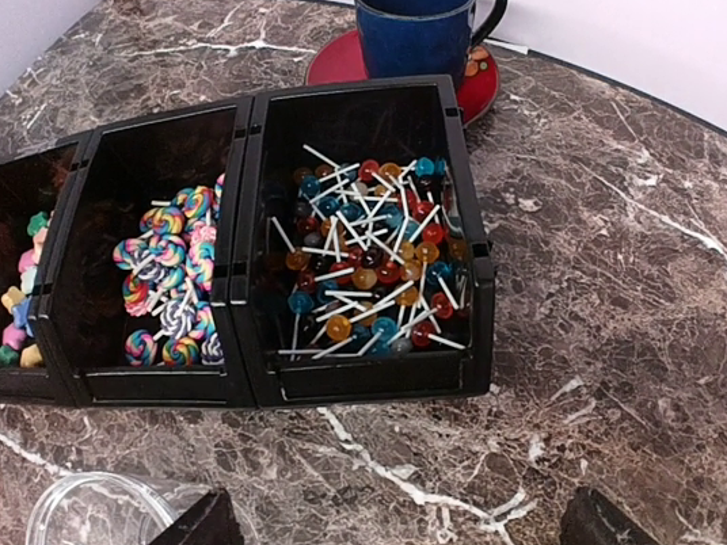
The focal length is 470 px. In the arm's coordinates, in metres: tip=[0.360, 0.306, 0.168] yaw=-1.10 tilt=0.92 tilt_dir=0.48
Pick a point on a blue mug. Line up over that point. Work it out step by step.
Blue mug: pixel (414, 6)
Where the gripper would land: (406, 506)
Offset right in the image ~ 0.011 m
Offset up in the image ~ 0.347 m
Image right, in the arm's axes = (cos(yaw), sin(yaw)) = (cos(-1.10), sin(-1.10)) = (0.454, -0.891)
Image up, in the arm's axes = (-sin(yaw), cos(yaw)) = (0.891, 0.454)
Move = offset right * image right + offset up * image up = 0.011 * (0.454, -0.891) + 0.347 * (0.891, 0.454) = (0.314, 0.148) m
New position = tip + move = (0.360, 0.306) + (0.314, 0.148) = (0.674, 0.454) m
Distance to move = sqrt(0.314**2 + 0.148**2) = 0.347 m
Lined up before the move (within 0.02 m)? 0.347 >= 0.02, so no
